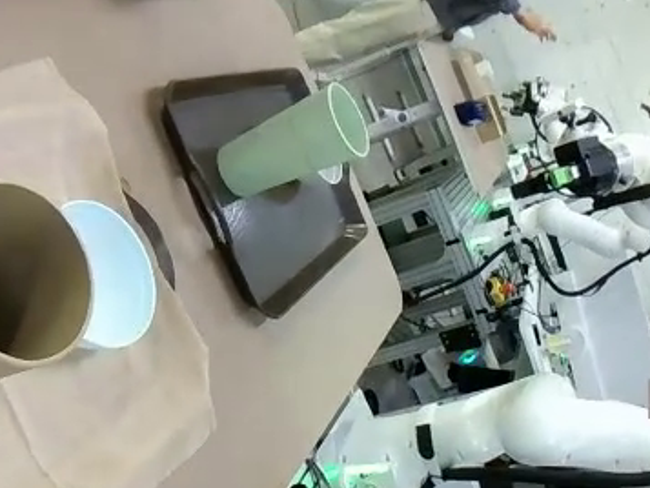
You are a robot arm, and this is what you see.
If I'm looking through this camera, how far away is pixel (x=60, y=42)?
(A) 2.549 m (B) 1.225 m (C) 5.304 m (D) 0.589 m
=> (D) 0.589 m
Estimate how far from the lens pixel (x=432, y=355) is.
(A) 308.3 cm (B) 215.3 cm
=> (A) 308.3 cm
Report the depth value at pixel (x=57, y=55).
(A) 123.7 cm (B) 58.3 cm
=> (B) 58.3 cm
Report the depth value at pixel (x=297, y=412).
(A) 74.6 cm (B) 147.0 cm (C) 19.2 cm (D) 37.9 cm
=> (A) 74.6 cm
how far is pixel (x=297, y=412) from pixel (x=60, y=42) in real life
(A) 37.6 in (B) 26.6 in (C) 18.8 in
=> (C) 18.8 in
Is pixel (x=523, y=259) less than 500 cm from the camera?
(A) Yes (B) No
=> (A) Yes
